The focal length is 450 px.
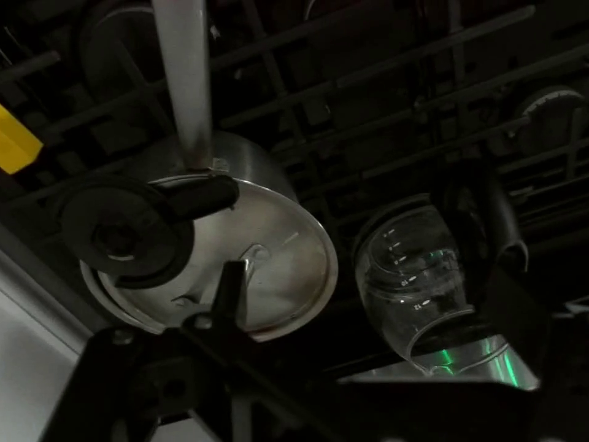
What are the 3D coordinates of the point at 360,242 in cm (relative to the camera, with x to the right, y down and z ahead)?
(6.9, 2.2, 47.1)

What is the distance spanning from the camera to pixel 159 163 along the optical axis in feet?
1.065

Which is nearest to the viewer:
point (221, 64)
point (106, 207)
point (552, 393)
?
point (552, 393)

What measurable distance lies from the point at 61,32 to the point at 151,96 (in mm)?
98

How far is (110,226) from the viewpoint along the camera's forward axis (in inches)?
12.18

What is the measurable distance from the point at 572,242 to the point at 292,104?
1.302 ft

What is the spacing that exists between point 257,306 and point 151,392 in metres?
0.280

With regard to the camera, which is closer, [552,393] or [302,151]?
[552,393]

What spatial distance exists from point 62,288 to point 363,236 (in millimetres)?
368

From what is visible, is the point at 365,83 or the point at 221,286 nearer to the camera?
the point at 221,286

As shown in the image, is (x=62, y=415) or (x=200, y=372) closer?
(x=62, y=415)

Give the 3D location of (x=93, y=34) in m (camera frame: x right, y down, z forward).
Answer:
(-0.167, -0.155, 0.372)

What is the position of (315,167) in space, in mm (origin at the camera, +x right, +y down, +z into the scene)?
(20, -53, 442)

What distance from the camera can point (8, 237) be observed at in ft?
1.557

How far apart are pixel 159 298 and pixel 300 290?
0.121 metres

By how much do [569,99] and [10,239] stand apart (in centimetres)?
59.8

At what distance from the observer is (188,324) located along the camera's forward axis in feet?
0.371

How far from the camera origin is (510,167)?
1.514ft

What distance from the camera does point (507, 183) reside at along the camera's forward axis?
49.1 cm

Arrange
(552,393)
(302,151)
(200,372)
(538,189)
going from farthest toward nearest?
1. (538,189)
2. (302,151)
3. (200,372)
4. (552,393)

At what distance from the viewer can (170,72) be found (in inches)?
10.03

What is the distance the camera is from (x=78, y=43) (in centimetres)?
38.0

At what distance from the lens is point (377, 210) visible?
476mm
